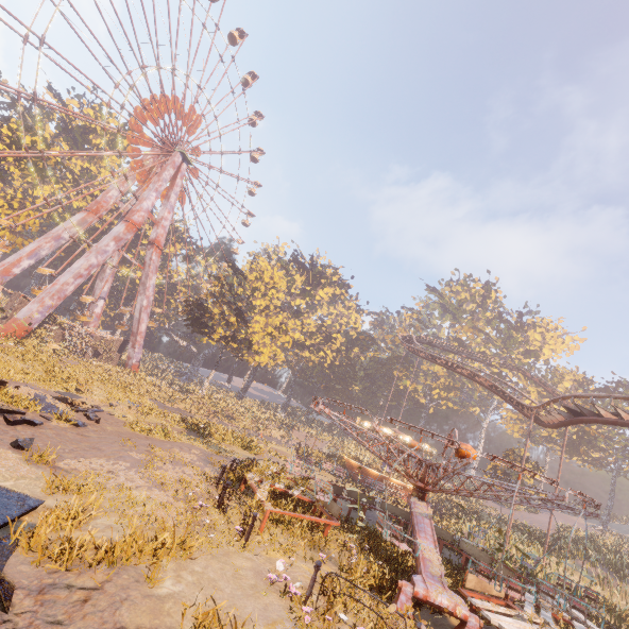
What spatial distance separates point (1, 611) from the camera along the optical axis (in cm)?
409

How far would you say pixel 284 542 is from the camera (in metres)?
8.85

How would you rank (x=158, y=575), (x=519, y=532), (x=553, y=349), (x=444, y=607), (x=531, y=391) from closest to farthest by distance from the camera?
(x=158, y=575) → (x=444, y=607) → (x=519, y=532) → (x=531, y=391) → (x=553, y=349)

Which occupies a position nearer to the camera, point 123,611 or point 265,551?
point 123,611

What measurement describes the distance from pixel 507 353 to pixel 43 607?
2674 inches

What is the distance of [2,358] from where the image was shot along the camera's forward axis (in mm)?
19709

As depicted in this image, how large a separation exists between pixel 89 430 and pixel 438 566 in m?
12.9

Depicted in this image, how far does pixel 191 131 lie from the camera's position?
4463 cm

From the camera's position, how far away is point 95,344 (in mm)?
38648

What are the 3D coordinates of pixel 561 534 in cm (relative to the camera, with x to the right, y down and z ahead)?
(2500, 2236, 3369)

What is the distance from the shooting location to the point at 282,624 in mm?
5437

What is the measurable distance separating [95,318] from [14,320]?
15.3m

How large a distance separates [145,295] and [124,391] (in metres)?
21.0

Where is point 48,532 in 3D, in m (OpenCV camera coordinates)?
(-4.70, 3.88, 5.90)

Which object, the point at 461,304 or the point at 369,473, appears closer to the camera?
the point at 369,473

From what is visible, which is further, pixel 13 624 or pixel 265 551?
pixel 265 551

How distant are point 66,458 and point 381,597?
9.19 metres

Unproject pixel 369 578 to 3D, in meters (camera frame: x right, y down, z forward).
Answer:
(1.31, 6.30, 7.90)

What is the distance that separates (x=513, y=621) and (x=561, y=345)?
229 ft

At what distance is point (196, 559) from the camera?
6350mm

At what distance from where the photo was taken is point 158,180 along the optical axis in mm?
40069

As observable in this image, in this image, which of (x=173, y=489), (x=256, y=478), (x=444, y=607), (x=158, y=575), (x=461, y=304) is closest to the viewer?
(x=158, y=575)

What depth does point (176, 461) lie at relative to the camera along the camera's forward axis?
40.4ft
